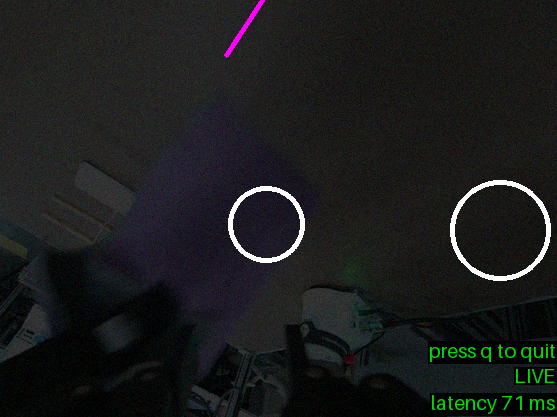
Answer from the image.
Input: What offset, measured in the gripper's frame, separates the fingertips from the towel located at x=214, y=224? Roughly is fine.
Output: 2cm to the left, 4cm up, 9cm forward
